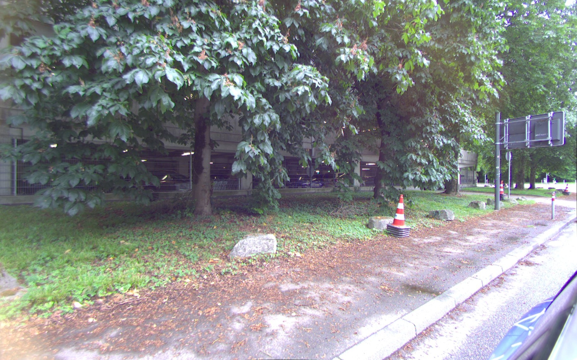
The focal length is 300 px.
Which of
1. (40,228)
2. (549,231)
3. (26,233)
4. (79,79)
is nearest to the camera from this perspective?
(79,79)

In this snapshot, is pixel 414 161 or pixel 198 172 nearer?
pixel 198 172

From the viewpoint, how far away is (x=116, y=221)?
5.95m

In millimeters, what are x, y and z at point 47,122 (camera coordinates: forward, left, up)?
(4127, 3276, 717)

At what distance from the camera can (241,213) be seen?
765cm

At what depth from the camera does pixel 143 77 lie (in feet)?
9.00

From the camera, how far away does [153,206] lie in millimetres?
7755

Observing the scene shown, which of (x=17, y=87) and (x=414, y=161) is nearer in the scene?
(x=17, y=87)

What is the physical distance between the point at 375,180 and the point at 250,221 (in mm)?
7072

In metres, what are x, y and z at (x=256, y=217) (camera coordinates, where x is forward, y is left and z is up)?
(7.54, 0.71, -1.00)

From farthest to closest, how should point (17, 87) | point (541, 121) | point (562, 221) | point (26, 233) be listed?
1. point (541, 121)
2. point (562, 221)
3. point (26, 233)
4. point (17, 87)

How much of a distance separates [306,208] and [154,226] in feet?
16.8

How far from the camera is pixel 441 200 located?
48.8 ft

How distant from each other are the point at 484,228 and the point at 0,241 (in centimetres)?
1027

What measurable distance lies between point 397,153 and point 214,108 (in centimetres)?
684

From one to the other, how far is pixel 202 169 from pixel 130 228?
2072mm

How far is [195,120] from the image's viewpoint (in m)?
7.00

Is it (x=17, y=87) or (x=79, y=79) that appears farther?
(x=79, y=79)

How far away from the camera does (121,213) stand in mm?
7071

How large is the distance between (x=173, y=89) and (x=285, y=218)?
469 cm

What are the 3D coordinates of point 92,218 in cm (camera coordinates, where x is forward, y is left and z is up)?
(627, 404, -85)

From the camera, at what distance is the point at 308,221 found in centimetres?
777

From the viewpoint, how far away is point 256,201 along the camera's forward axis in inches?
318
